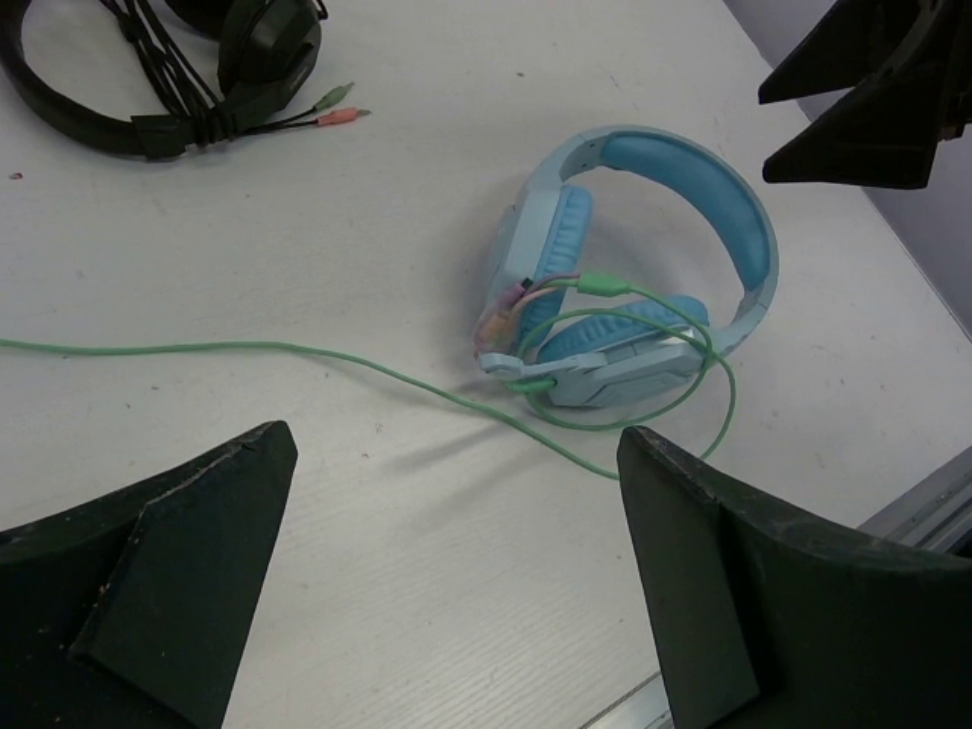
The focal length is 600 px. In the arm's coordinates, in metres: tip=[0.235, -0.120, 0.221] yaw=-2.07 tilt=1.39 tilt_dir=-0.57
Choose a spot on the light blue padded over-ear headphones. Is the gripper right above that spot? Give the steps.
Light blue padded over-ear headphones: at (605, 360)
Going straight down, the gripper lands at: (327, 571)
Gap right in the image ≈ 0.142 m
Gap up in the image ≈ 0.122 m
Image right, in the arm's axes = (cos(yaw), sin(yaw)) = (cos(-2.07), sin(-2.07)) = (-0.479, -0.878)
Image up, in the arm's axes = (-sin(yaw), cos(yaw)) = (0.878, -0.479)
Move = gap right * image right + gap up * image up = 0.142 * (-0.479, -0.878) + 0.122 * (0.878, -0.479) = (0.039, -0.183) m
New position = tip + move = (0.235, -0.120) + (0.039, -0.183) = (0.274, -0.303) m
Length of the move = sqrt(0.039^2 + (-0.183)^2) = 0.187 m
Lined up (within 0.02 m)? 0.187 >= 0.02, so no
